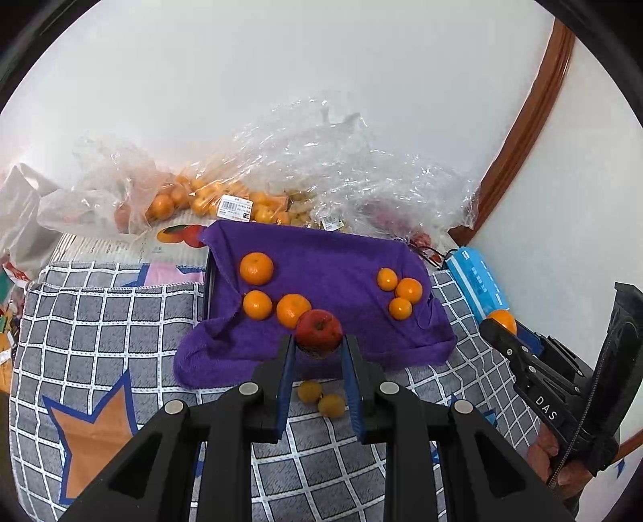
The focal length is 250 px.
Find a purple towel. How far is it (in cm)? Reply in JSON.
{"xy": [321, 257], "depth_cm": 37.7}
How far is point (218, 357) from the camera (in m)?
0.208
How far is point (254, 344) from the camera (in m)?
0.253
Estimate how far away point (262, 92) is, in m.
0.309
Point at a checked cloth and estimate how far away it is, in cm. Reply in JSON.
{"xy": [120, 321], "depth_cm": 21.0}
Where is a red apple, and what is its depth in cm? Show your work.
Pixel: (319, 331)
Opposite edges: (310, 351), (328, 312)
Size in the image = sqrt((328 - 310)^2 + (351 - 312)^2) = 43 px
Physical size ≈ 2.1 cm
Depth = focal length * physical size / size in the image = 250 * 2.1 / 43 = 12.2 cm
